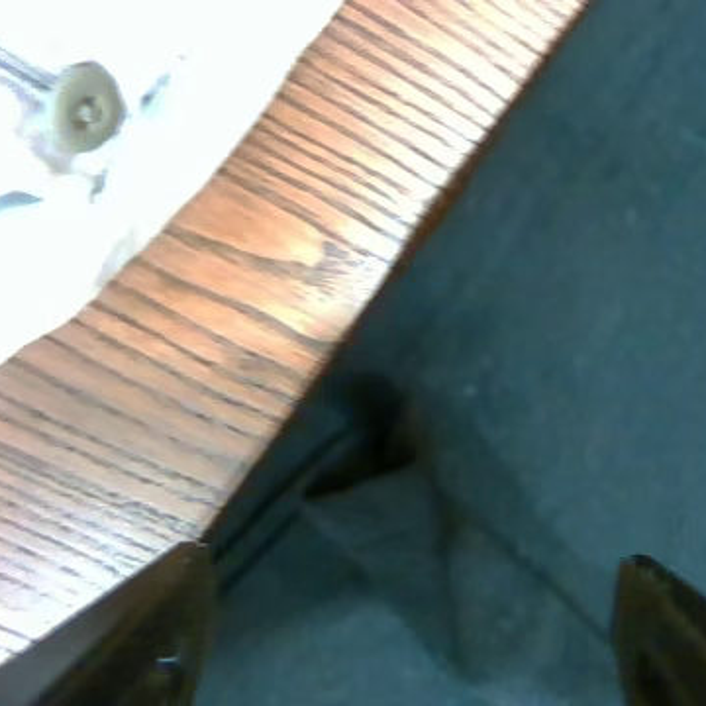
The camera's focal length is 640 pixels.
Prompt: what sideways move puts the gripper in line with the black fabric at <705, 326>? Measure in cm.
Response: 8.0 cm to the right, roughly.

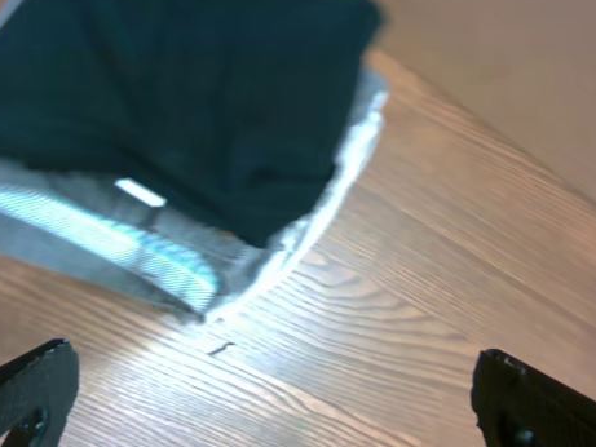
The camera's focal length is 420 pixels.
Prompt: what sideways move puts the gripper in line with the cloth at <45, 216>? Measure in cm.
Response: 15.3 cm to the left, roughly.

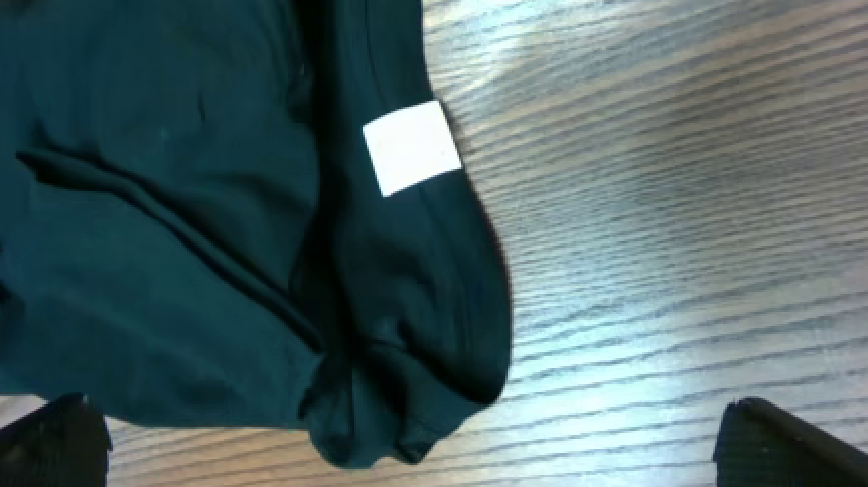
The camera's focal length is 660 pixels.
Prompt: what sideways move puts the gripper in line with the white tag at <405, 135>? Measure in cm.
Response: 0.3 cm to the left, roughly.

